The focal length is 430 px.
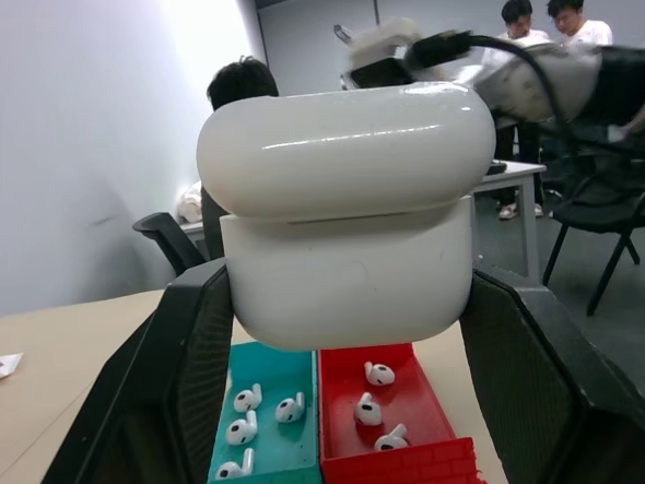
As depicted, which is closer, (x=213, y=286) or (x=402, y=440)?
(x=213, y=286)

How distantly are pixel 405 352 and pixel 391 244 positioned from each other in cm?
30.6

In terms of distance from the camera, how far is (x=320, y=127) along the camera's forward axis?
0.077 metres

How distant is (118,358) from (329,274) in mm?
41

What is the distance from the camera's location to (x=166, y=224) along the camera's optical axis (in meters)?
1.050

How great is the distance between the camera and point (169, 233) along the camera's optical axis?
101.1cm

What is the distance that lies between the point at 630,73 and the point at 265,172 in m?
0.325

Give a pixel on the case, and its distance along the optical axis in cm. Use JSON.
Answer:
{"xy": [344, 216], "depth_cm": 8.3}

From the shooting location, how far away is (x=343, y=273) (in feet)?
0.284

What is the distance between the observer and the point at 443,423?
0.293 meters

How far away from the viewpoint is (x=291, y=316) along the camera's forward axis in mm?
87

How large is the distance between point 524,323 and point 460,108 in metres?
0.039

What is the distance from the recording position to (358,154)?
76mm

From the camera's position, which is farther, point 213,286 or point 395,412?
point 395,412

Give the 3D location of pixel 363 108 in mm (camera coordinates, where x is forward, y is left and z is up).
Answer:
(78, -7, 24)

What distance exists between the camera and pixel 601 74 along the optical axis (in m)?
0.296

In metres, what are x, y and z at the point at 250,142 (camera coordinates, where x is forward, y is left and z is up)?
(0.076, 0.013, 0.018)

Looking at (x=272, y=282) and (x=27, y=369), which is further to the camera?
(x=27, y=369)
